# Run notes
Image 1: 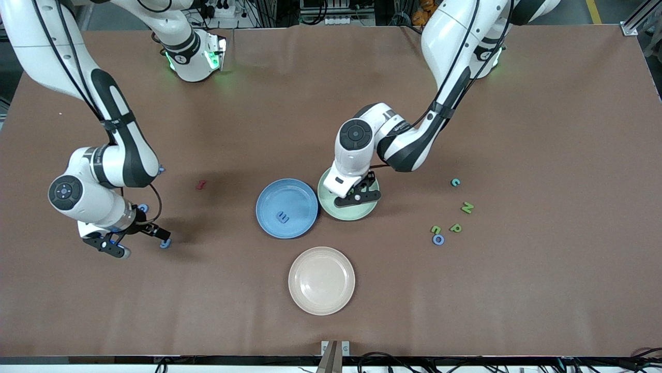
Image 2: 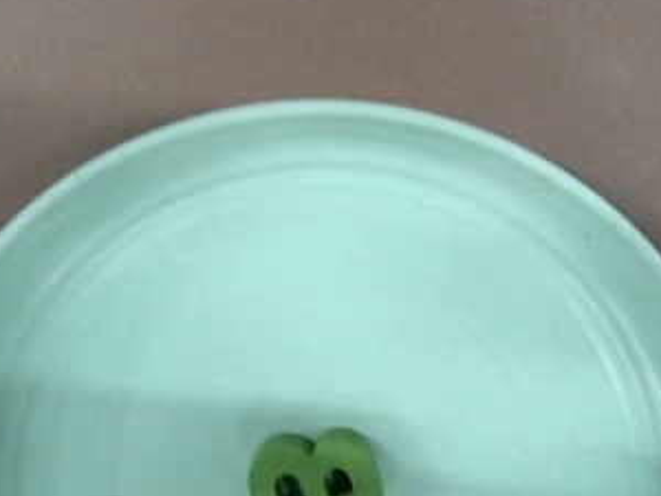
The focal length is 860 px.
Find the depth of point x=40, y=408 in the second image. 21.0 cm
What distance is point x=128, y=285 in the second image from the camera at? 20.6 cm
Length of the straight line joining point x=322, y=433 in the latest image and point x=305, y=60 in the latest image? 9.1 cm
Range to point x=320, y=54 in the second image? 20.4 cm
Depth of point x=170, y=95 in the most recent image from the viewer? 20.6 cm
